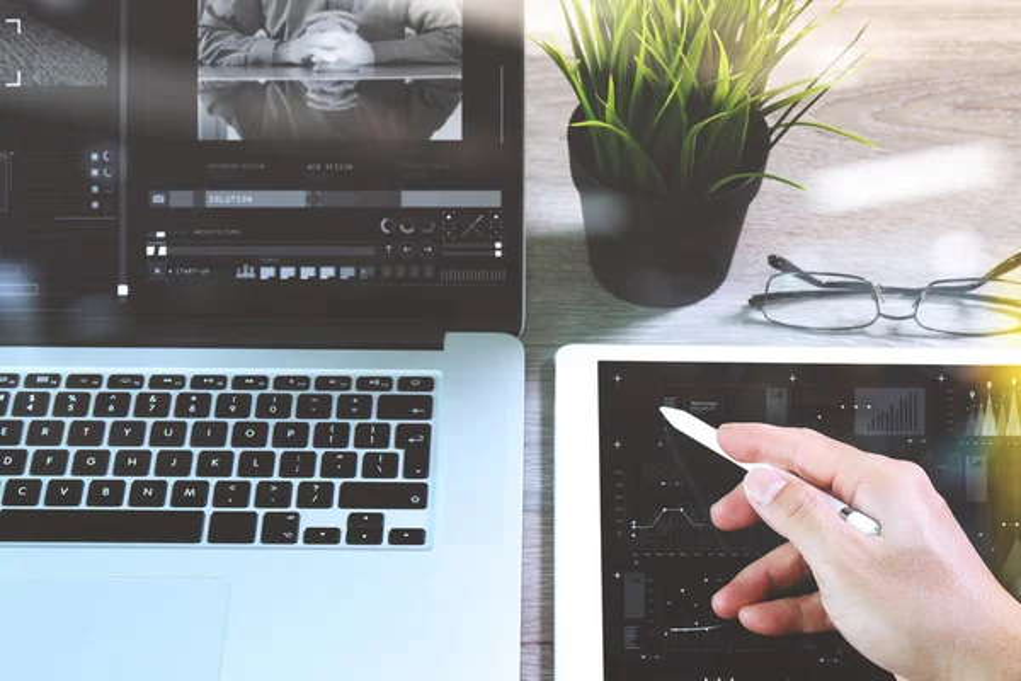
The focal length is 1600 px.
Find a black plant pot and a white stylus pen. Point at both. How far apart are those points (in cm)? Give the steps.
Black plant pot: at (661, 232), depth ≈ 78.4 cm
White stylus pen: at (712, 443), depth ≈ 77.0 cm
Difference in the image plane ≈ 10.5 cm
Depth difference = 78.4 - 77.0 = 1.4 cm
Straight-line distance = sqrt(difference in the image plane^2 + depth difference^2) = sqrt(10.5^2 + 1.4^2) = 10.6 cm
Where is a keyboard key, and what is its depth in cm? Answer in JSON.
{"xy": [383, 496], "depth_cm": 76.3}
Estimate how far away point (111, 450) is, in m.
0.774
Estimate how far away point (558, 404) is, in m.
0.799
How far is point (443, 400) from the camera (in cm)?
79.1
